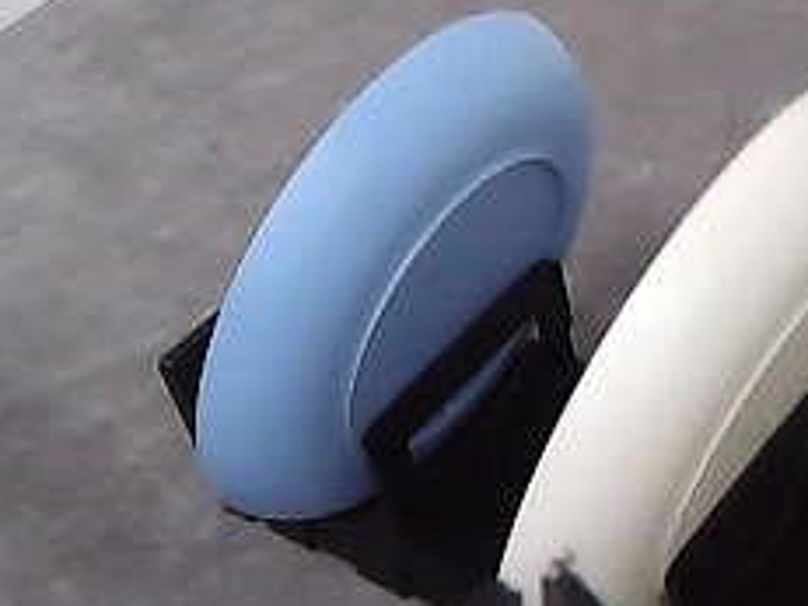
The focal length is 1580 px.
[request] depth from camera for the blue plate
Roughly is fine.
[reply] The camera is 497 mm from the blue plate.
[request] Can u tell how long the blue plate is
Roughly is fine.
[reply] It's 185 mm long.
